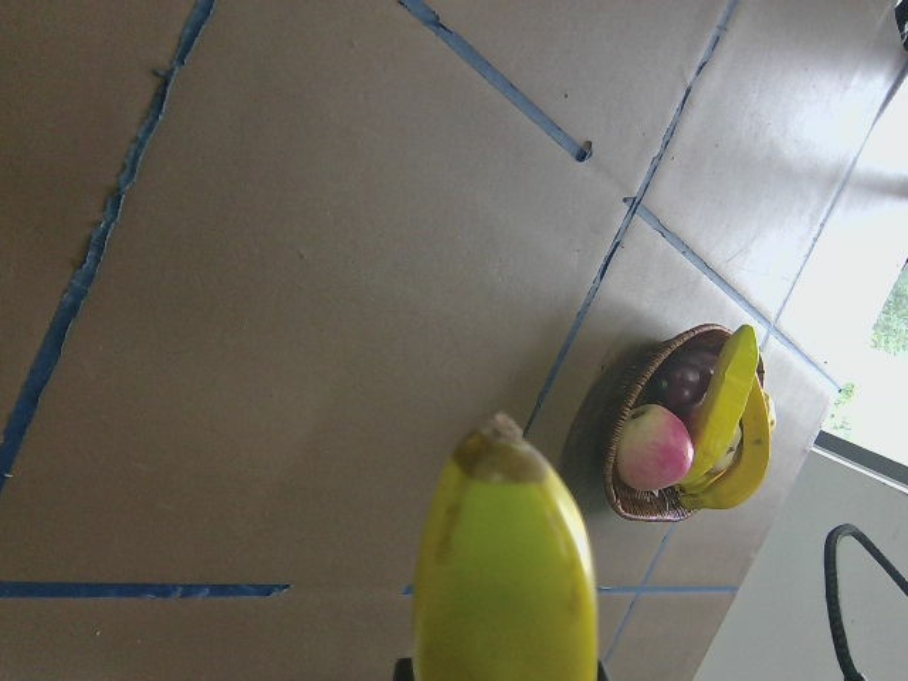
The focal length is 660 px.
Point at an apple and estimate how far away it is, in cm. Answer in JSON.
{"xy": [654, 460], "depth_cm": 62.9}
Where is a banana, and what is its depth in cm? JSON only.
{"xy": [505, 585], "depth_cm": 13.1}
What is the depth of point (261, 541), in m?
0.456
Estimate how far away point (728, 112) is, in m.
0.644
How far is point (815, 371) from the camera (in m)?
1.045
